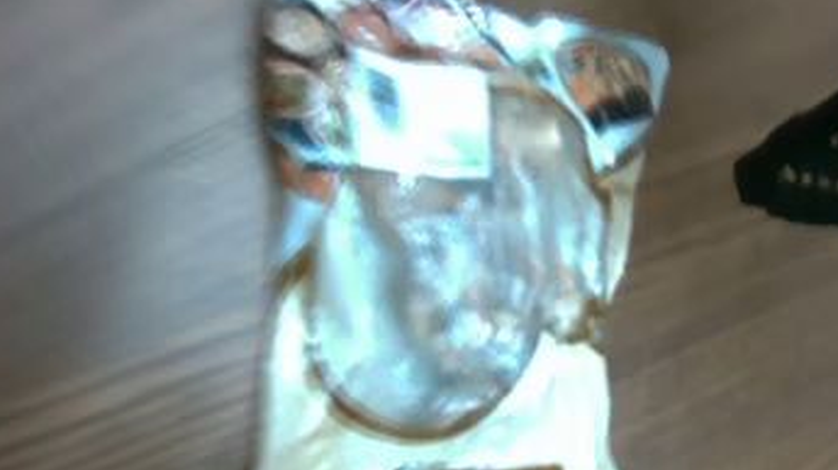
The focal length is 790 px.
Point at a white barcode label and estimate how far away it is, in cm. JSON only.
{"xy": [415, 101], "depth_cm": 27.8}
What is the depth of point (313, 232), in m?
0.275
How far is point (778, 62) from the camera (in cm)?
36.3
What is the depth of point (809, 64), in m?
0.370
